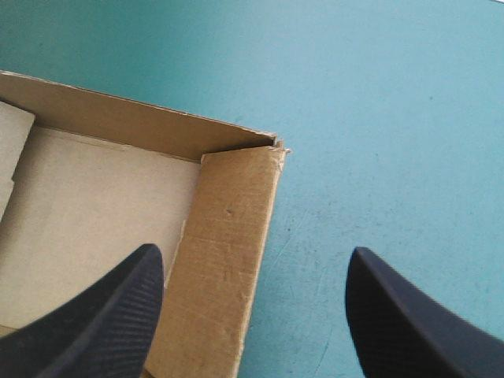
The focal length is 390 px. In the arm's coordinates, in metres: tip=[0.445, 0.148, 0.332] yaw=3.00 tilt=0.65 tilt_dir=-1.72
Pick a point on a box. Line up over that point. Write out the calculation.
Box: pixel (109, 175)
Spot straight below the gripper: (246, 281)
Offset right in the image ≈ -0.130 m
Offset up in the image ≈ 0.092 m
Image right, in the arm's axes = (cos(yaw), sin(yaw)) = (cos(3.00), sin(3.00)) = (-0.990, 0.141)
Image up, in the arm's axes = (-sin(yaw), cos(yaw)) = (-0.141, -0.990)
Move = offset right · image right + offset up · image up = -0.130 · (-0.990, 0.141) + 0.092 · (-0.141, -0.990) = (0.116, -0.109) m
Goal = tip + move = (0.445, 0.148) + (0.116, -0.109) = (0.561, 0.039) m
Length of the move = √(0.116² + (-0.109)²) = 0.159 m
Already lined up (within 0.02 m)? 0.159 ≥ 0.02, so no
